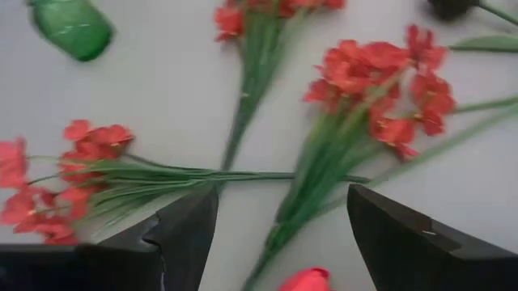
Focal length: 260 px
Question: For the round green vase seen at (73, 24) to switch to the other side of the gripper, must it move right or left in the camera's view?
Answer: right

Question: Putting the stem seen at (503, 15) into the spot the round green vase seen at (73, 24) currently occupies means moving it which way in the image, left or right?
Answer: left

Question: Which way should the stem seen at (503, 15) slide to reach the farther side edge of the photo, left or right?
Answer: left

